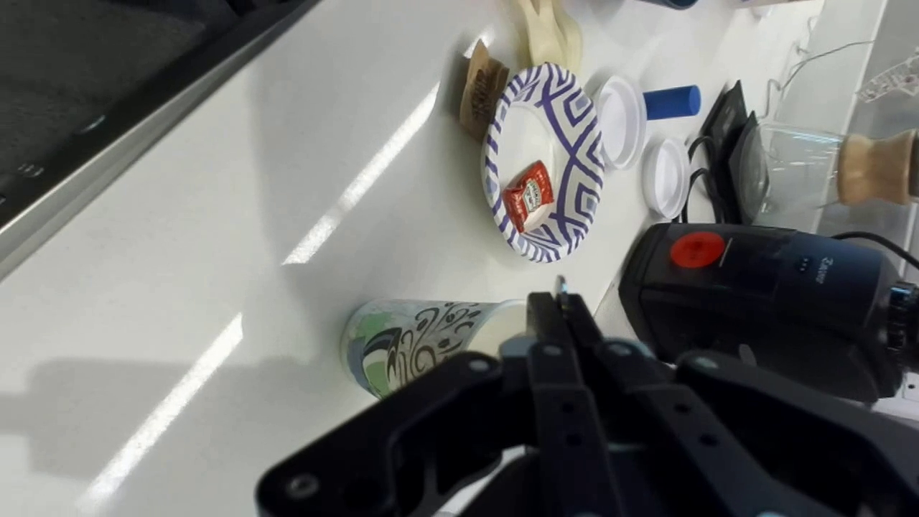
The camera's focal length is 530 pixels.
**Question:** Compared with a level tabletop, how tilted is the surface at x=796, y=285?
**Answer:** 76°.

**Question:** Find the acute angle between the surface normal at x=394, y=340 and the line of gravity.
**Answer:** 83°.

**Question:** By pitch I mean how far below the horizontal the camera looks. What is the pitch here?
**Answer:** 46°.

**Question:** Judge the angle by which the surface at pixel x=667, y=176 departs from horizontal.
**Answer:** 2°.

